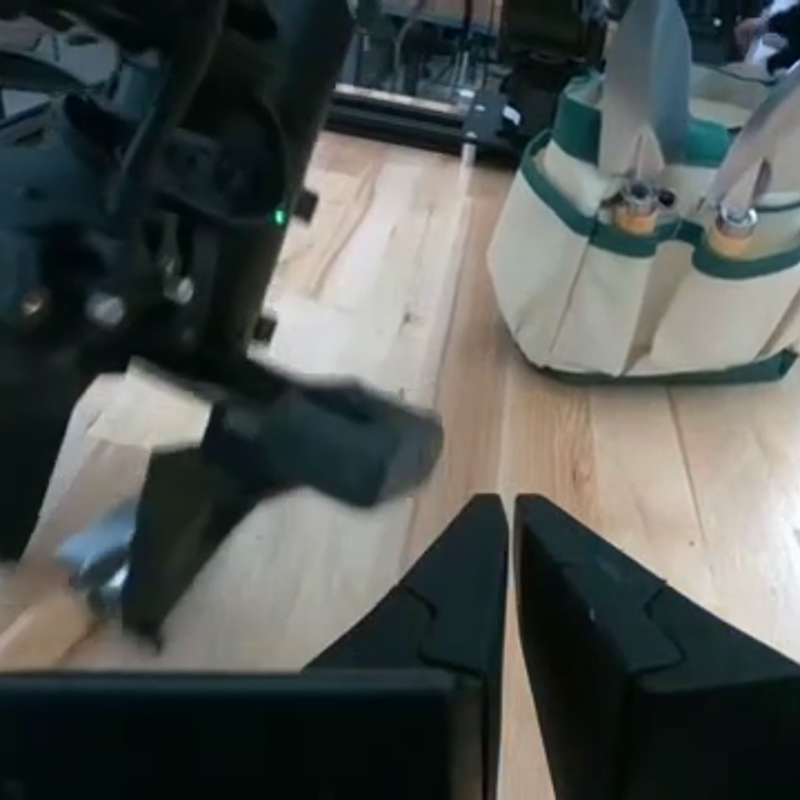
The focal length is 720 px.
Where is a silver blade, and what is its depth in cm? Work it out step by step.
Pixel: (647, 54)
Edge pixels: (603, 86), (688, 90)
Apparent size = √((688 − 603)² + (90 − 86)²) = 85 px
Real size ≈ 3.6 cm
Depth = focal length × real size ÷ apparent size = 720 × 3.6 ÷ 85 = 30.5 cm
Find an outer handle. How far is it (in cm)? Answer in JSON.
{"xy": [54, 623], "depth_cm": 23.0}
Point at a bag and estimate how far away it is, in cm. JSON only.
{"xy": [627, 307], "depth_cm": 35.0}
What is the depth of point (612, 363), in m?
0.377
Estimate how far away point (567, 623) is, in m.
0.074
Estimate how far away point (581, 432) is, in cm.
36.7
